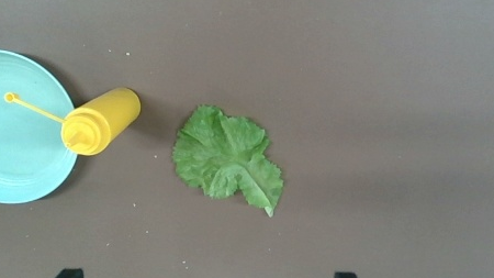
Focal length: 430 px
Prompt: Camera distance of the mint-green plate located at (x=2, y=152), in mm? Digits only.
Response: 556

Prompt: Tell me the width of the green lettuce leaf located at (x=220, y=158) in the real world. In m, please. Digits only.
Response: 0.143

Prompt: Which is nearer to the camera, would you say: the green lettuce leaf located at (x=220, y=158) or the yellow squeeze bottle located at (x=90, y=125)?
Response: yellow squeeze bottle

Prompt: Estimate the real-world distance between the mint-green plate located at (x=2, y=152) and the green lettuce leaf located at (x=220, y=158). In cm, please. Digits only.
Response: 28.7

